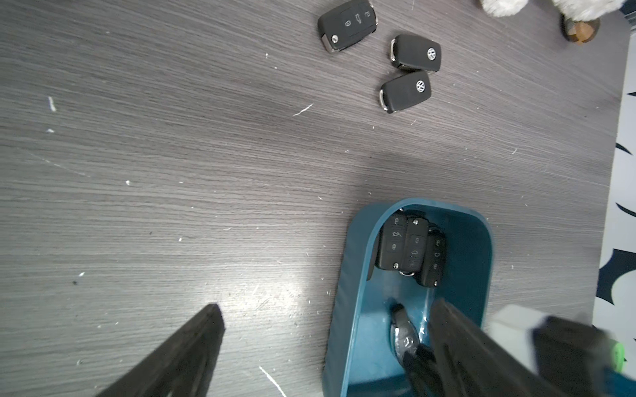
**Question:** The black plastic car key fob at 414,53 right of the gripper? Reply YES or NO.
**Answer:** YES

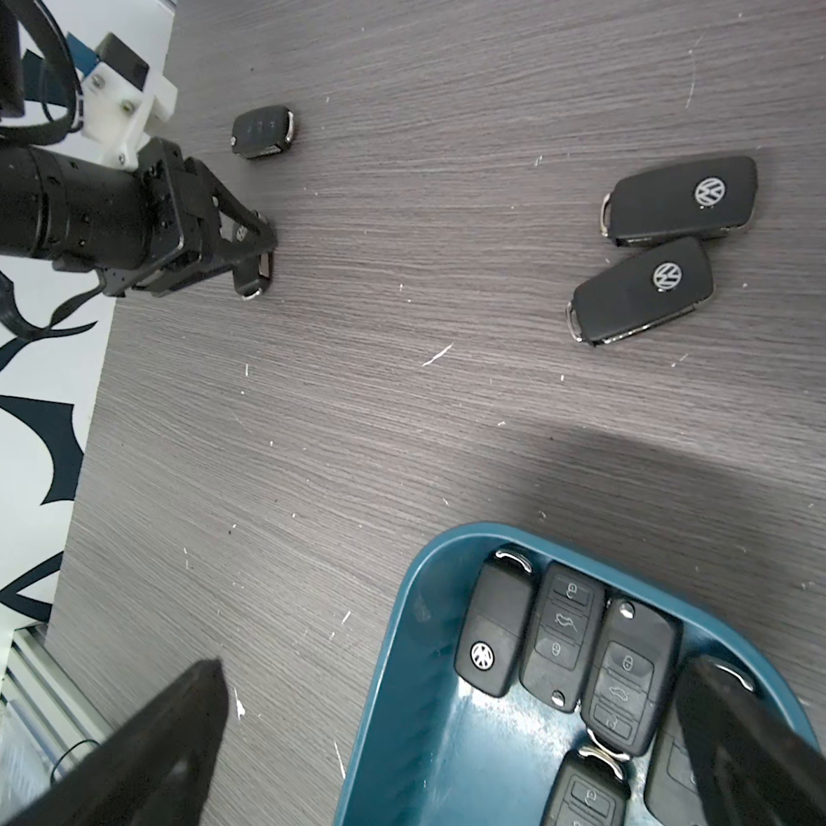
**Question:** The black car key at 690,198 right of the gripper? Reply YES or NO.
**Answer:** YES

